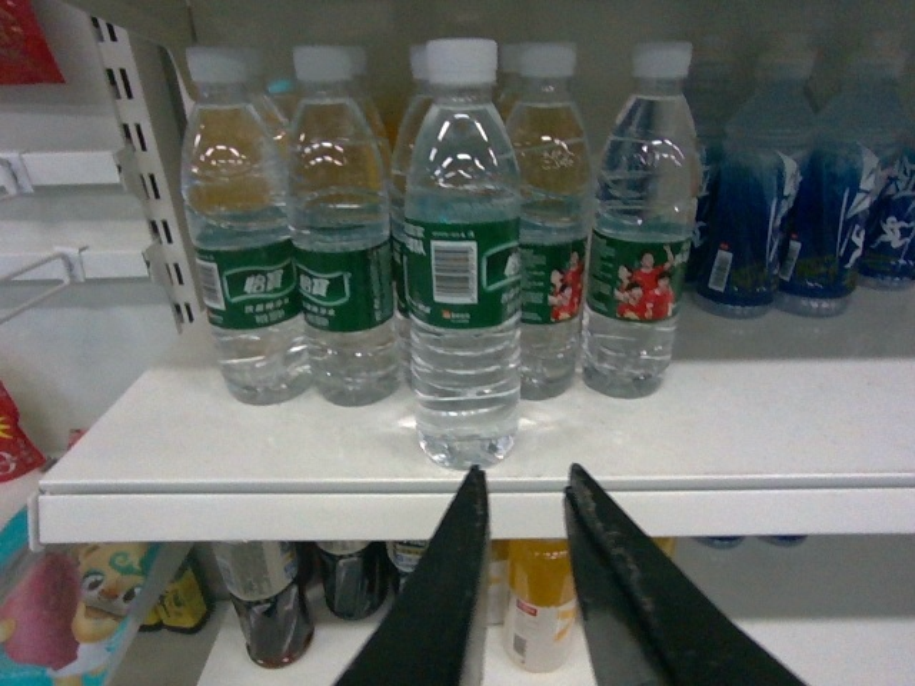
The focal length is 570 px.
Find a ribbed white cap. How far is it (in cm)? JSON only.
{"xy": [545, 60], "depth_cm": 31.2}
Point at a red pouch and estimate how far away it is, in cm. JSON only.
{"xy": [20, 456], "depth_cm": 69.6}
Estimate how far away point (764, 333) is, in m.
0.50
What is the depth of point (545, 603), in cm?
47.9
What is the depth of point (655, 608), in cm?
6.4
